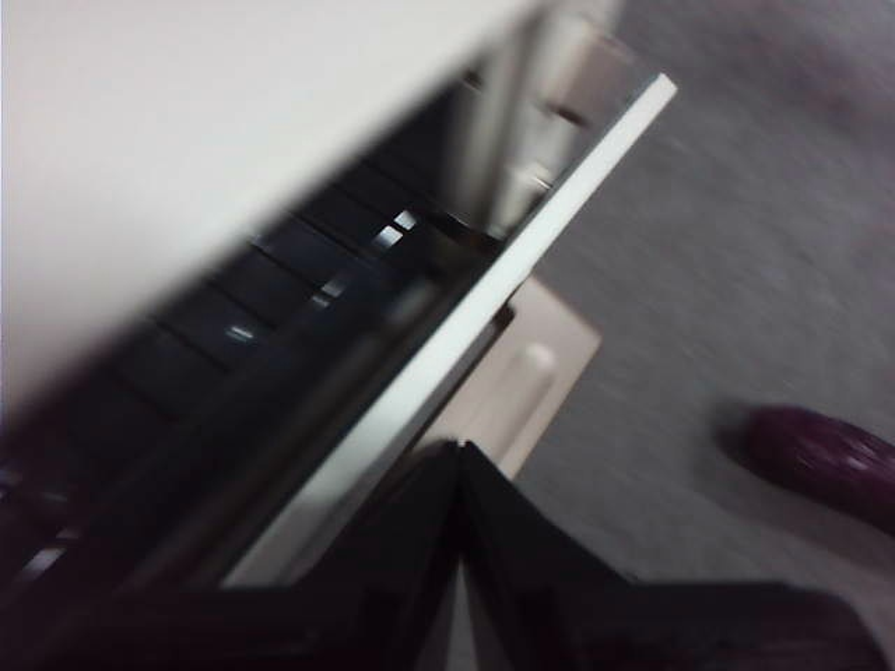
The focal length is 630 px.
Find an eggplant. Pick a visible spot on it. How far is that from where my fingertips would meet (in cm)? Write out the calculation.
Where the fingertips would meet: at (463, 488), depth ~ 12.3 cm
Eggplant: at (825, 453), depth ~ 31.1 cm
Ahead = object depth - fingertip depth = 31.1 - 12.3 = 18.8 cm
Right of the fingertips ~ 17.8 cm
Down from the fingertips ~ 2.8 cm
Distance = sqrt(ahead**2 + right**2 + down**2) = sqrt(18.8**2 + 17.8**2 + 2.8**2) = 26.0 cm
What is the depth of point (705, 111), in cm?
47.2
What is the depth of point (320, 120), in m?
0.143
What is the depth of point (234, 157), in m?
0.135
